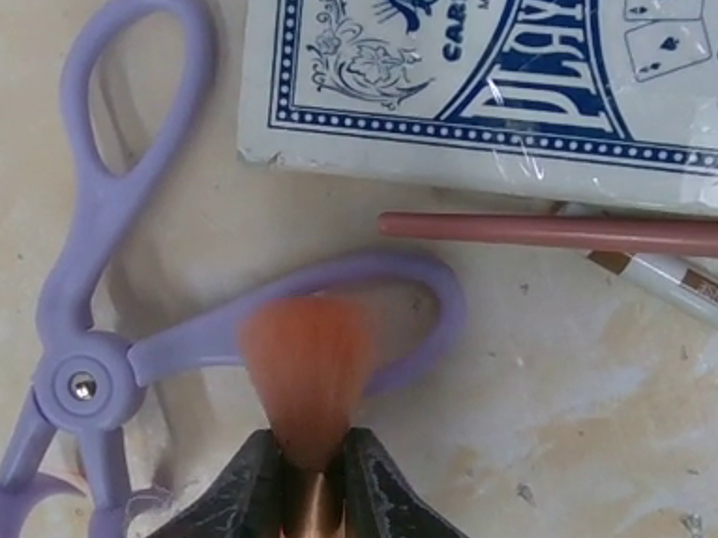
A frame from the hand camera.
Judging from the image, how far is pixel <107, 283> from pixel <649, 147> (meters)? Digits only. 0.101
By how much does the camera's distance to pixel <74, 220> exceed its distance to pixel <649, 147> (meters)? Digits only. 0.029
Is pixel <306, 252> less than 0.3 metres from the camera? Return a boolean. true
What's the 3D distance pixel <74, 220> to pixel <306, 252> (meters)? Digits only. 0.043
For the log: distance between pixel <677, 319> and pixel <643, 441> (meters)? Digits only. 0.023
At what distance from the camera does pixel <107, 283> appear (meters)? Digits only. 0.158
